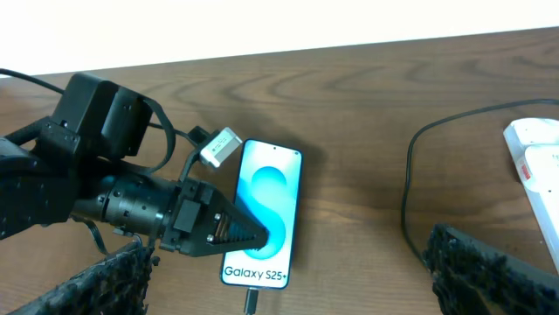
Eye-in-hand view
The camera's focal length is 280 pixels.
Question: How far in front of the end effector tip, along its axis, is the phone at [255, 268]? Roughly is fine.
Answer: 6in

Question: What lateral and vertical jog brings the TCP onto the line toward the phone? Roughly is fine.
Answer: left: 1in and down: 6in

